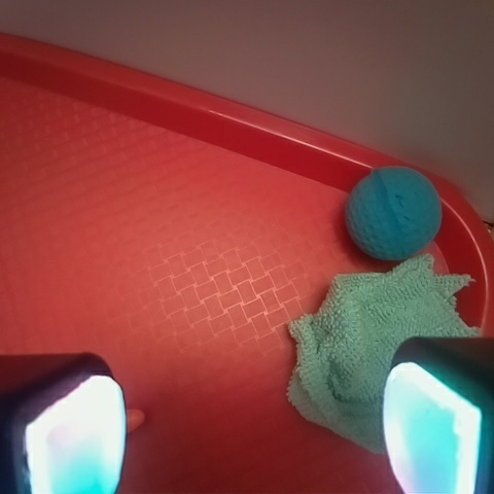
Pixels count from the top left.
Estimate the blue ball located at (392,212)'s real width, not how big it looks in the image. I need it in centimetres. ~4 centimetres
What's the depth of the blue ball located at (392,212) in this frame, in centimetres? ~13 centimetres
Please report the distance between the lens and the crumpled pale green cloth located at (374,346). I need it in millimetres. ~130 millimetres
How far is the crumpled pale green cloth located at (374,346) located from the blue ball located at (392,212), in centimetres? ~5 centimetres
